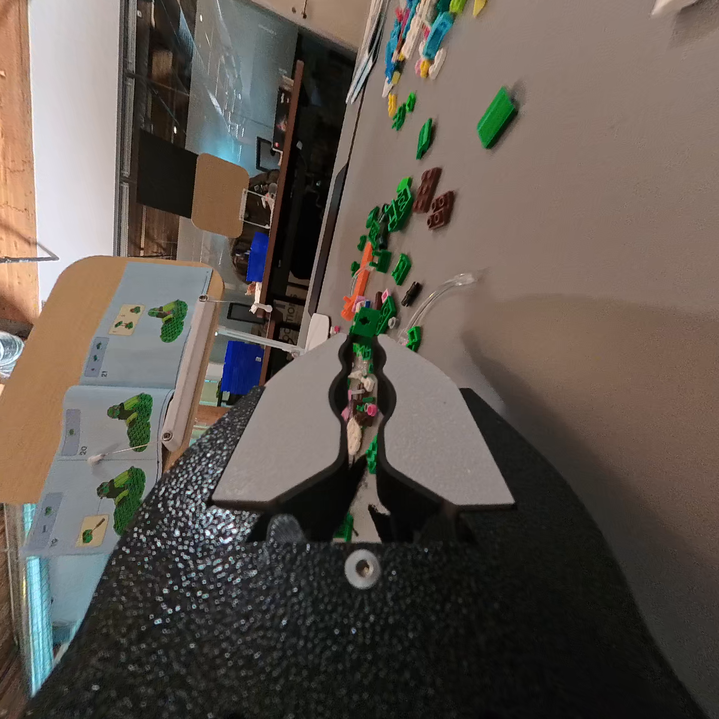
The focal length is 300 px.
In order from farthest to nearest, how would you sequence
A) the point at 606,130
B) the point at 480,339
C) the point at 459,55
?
the point at 459,55 > the point at 480,339 > the point at 606,130

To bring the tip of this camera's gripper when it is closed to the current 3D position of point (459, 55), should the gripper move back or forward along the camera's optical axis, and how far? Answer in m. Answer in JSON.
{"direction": "forward", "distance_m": 0.034}

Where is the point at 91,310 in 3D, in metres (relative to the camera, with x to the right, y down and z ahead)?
(-0.374, -0.068, 0.421)

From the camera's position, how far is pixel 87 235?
123.28 inches

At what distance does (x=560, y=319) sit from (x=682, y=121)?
4.9 centimetres

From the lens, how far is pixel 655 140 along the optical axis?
7.3 centimetres

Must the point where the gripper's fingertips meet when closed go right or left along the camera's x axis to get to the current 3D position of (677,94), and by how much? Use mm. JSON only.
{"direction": "right", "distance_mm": 74}

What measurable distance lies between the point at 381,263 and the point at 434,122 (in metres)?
0.093

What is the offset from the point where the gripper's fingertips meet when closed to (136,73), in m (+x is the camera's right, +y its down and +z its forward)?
(-2.132, -2.727, 2.740)

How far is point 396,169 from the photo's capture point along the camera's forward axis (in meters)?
0.248

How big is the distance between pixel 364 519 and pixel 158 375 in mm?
339

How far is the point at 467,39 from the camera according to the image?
0.565 feet

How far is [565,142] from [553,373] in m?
0.076

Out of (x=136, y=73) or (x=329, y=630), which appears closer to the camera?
(x=329, y=630)

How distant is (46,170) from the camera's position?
113.32 inches

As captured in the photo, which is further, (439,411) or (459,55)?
(459,55)

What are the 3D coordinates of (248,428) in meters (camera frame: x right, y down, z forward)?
(-0.030, 0.018, 0.080)

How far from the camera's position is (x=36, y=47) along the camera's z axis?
261.3 centimetres

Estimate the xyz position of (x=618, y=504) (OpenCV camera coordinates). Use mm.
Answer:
(59, 33, 68)

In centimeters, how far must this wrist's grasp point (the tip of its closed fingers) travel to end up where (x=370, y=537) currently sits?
12.5

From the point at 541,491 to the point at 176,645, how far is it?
70 mm

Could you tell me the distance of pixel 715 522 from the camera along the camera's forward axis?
54 millimetres

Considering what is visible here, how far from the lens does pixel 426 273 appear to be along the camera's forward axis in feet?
0.562

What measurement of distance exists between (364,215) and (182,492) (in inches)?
12.64

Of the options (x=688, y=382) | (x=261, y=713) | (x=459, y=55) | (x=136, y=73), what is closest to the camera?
(x=261, y=713)

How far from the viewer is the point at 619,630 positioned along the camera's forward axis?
1.82 inches
